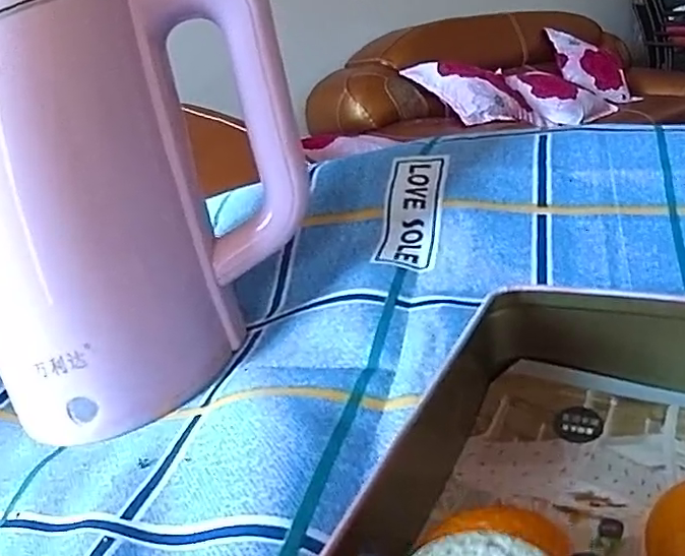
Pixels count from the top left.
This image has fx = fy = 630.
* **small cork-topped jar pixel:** no small cork-topped jar in view
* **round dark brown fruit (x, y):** not in frame
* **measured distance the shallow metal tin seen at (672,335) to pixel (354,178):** 25cm
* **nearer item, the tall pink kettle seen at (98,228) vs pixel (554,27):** the tall pink kettle seen at (98,228)
